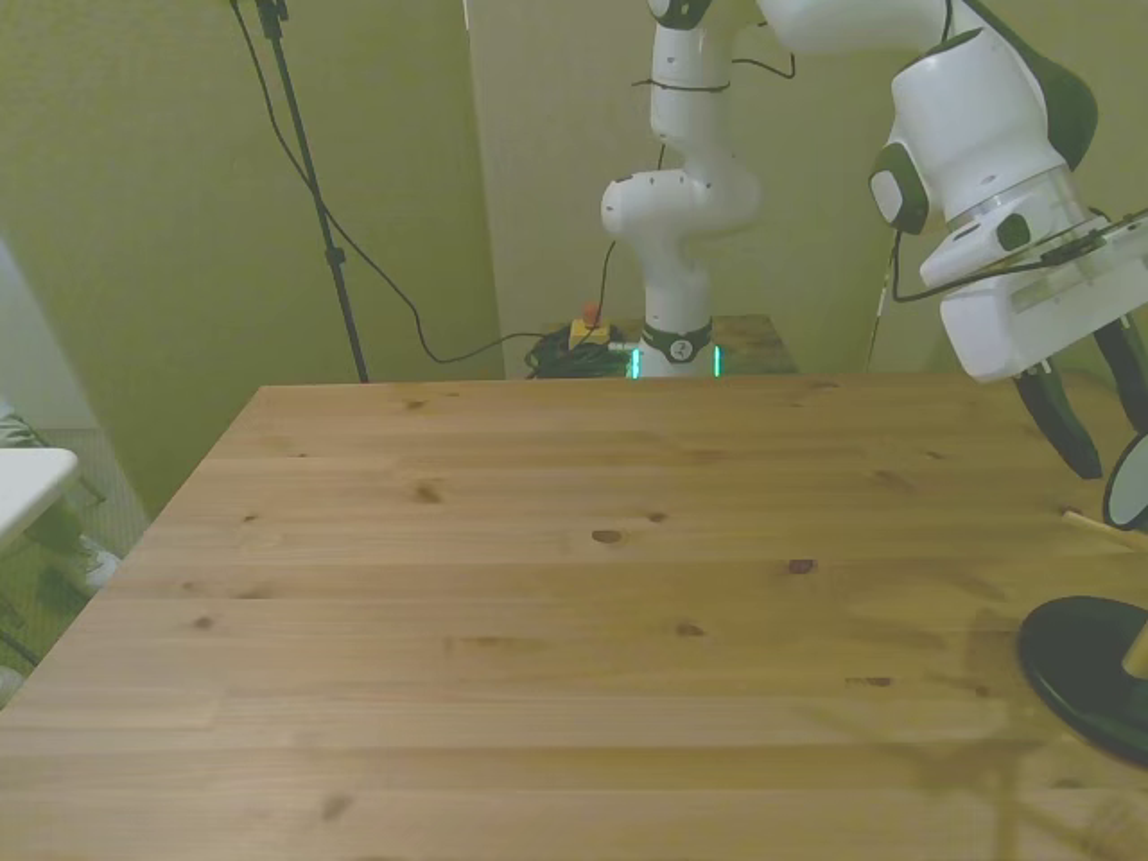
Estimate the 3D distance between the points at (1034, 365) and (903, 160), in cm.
20.2
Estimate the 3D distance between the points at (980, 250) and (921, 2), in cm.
31.3
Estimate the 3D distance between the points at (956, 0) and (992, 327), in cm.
35.6
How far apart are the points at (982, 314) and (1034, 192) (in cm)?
10.0
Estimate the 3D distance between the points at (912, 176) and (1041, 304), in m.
0.150
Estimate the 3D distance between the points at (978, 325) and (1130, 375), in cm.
16.4
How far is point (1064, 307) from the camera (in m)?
0.533
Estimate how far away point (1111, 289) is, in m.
0.555
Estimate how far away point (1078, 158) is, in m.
0.605
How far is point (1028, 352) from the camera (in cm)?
51.1
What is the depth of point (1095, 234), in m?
0.560
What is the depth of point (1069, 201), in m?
0.517
